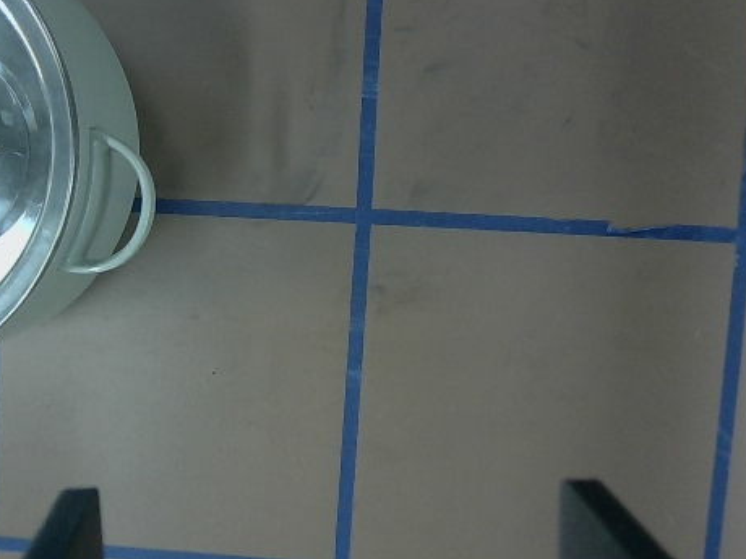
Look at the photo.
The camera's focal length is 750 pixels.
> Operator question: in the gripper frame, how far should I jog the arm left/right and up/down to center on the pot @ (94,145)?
Move 0.096 m to the left and 0.077 m up.
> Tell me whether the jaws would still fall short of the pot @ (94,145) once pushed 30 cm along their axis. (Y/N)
N.
